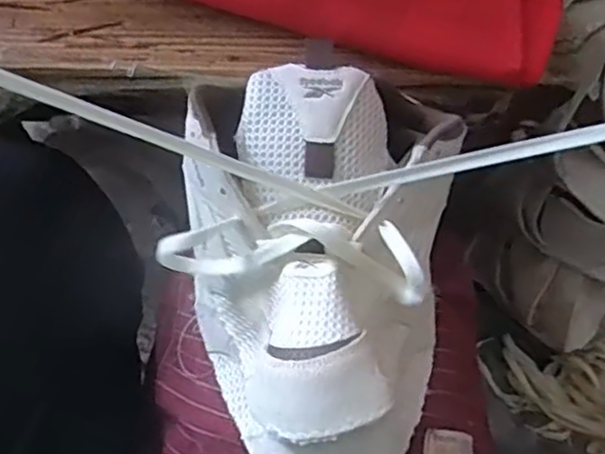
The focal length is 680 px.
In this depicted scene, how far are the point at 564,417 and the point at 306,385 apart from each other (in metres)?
0.51

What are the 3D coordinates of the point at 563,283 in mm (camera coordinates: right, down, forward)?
(270, 57, 736)

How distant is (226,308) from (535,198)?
1.260 feet

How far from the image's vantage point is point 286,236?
0.34m

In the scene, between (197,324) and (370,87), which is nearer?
(370,87)

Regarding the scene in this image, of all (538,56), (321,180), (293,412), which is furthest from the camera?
(538,56)

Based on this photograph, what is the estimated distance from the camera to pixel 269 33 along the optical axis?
40.8 cm

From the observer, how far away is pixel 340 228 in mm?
345

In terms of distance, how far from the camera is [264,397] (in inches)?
13.00

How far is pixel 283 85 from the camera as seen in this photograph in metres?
0.36

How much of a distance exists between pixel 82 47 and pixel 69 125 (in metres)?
0.20

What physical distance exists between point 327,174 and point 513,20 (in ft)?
0.50

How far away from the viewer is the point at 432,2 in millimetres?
409

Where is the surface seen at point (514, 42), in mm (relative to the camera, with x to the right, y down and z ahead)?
(121, -106, 395)

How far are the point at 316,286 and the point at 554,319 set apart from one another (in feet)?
1.58

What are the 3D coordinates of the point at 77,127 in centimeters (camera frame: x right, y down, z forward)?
(-19.9, -8.8, 58.8)

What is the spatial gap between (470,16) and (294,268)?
0.19 metres

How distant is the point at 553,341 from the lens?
0.74 metres

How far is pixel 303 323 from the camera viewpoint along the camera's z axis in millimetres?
327

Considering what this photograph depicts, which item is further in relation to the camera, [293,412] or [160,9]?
[160,9]

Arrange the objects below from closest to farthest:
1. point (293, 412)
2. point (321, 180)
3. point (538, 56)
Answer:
point (293, 412)
point (321, 180)
point (538, 56)

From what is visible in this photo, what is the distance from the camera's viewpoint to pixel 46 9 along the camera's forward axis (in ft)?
1.32
